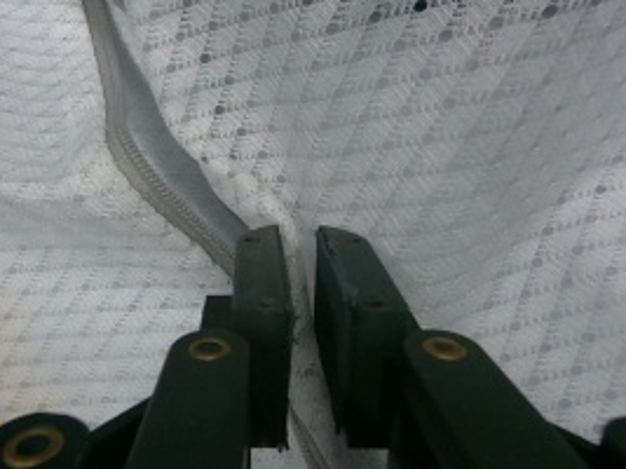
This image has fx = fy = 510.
Check whether the distance from the camera to the surface at (10, 71) is below 10 cm.
Nope
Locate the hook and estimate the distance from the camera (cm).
I don't see any hook in this image.
Point to the zipper strip, then give the depth in cm.
(158, 162), 12 cm
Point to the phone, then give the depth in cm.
The camera can't see the phone from here.
Does the surface at (559, 202) lie beyond 8 cm of the camera?
Yep
